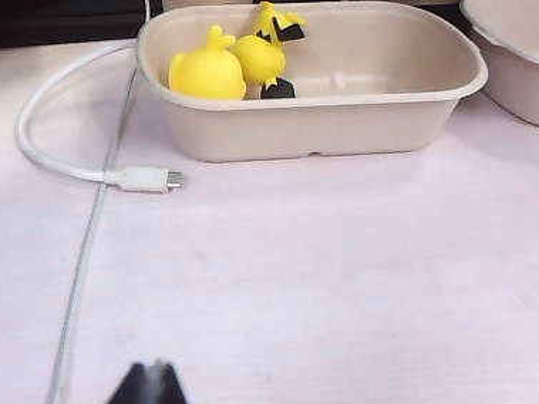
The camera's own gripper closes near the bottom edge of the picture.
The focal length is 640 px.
Q1. What's the depth of the yellow duck seen at 208,71 in this frame?
A1. 33.0 centimetres

Q2. lateral offset of the yellow duck seen at 208,71 from the gripper fingers?
A2. right: 0.2 centimetres

